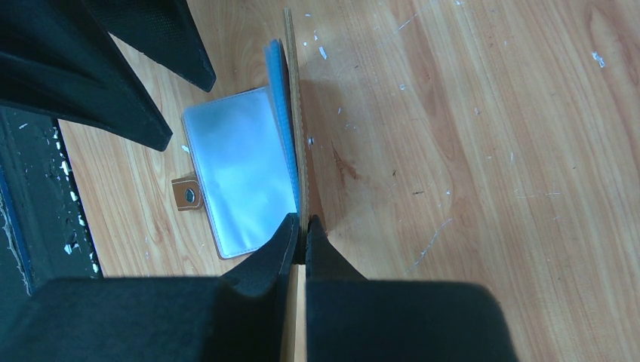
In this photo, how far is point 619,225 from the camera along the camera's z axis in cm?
17.5

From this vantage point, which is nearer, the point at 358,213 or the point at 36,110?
the point at 36,110

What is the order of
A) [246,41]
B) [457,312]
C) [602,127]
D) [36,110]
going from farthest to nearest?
[246,41]
[602,127]
[36,110]
[457,312]

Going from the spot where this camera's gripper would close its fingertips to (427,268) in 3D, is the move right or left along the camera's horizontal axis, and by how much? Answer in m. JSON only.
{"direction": "right", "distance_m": 0.073}

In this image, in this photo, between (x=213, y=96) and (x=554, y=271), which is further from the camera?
(x=213, y=96)

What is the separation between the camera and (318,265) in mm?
86

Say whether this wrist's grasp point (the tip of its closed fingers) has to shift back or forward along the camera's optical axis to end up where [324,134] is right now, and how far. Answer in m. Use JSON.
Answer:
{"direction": "forward", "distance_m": 0.058}

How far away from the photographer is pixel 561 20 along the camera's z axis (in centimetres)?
17.7

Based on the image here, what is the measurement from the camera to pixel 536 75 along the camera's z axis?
0.180 meters

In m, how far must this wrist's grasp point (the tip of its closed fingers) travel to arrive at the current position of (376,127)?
0.084

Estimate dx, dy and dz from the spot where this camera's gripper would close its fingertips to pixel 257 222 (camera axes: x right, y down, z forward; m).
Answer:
(-0.030, 0.006, 0.044)

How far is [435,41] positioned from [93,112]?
0.598 feet

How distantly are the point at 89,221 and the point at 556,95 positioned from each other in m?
0.326

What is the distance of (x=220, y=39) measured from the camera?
0.219 metres

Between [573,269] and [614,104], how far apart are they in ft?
0.305

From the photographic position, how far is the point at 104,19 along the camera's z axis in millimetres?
171

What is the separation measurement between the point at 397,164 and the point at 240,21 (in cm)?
14.0

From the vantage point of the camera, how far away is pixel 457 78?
0.189 m

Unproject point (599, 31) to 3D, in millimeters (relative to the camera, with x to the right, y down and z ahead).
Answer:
(152, -80, 173)

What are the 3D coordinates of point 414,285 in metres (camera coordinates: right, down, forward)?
(0.010, 0.011, 0.033)

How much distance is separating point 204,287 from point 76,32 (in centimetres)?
12.1

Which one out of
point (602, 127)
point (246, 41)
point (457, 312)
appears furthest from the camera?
point (246, 41)

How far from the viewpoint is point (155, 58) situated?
7.18 inches

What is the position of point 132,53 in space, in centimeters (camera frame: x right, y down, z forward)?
(-13.4, -9.1, 23.3)

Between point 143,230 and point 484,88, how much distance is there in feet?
0.812

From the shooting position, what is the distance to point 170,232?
0.765 feet

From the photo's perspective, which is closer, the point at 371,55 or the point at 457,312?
the point at 457,312
